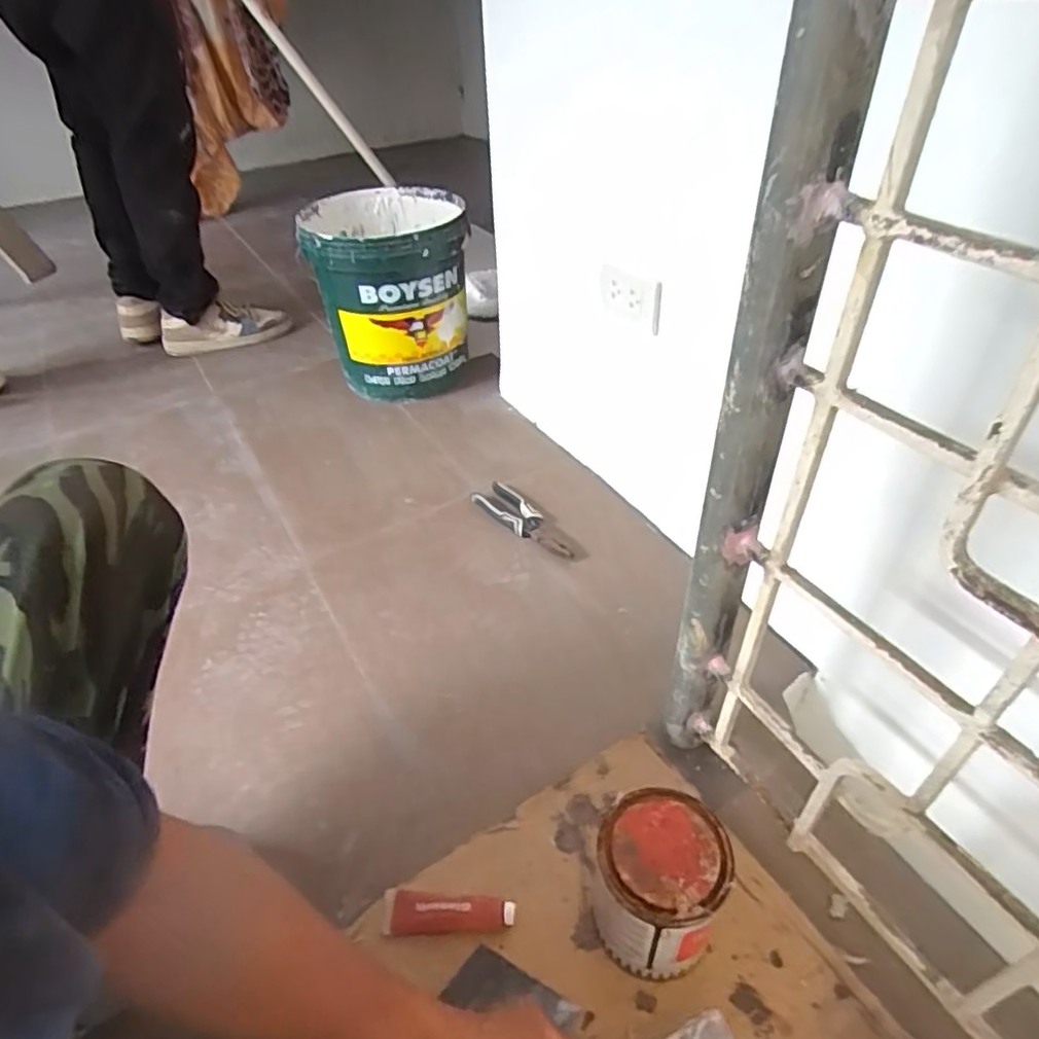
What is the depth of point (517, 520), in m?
0.99
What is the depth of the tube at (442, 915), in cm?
59.6
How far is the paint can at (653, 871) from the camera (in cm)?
55.0
